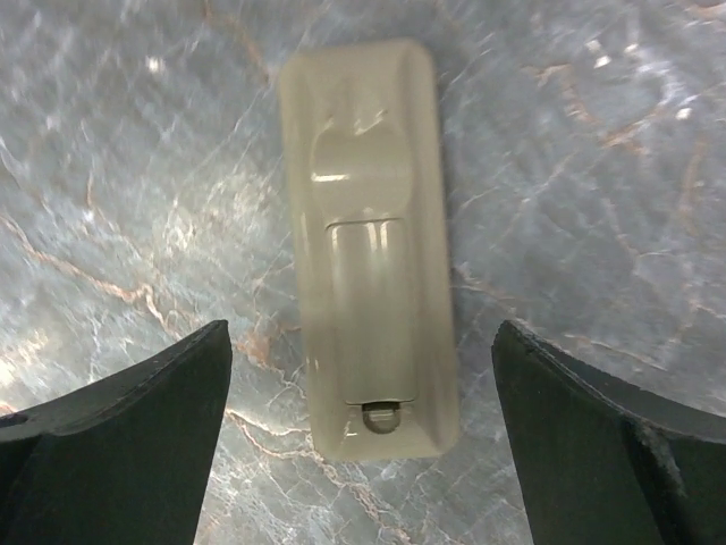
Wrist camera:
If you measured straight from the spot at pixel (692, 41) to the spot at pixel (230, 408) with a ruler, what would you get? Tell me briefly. They're about 7.9 inches apart.
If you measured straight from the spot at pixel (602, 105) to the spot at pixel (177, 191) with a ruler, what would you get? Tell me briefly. They're about 5.8 inches apart.
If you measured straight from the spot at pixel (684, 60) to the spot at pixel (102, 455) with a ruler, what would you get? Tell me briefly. They're about 7.5 inches apart.
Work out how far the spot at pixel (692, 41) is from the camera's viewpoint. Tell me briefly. It's 6.1 inches away.
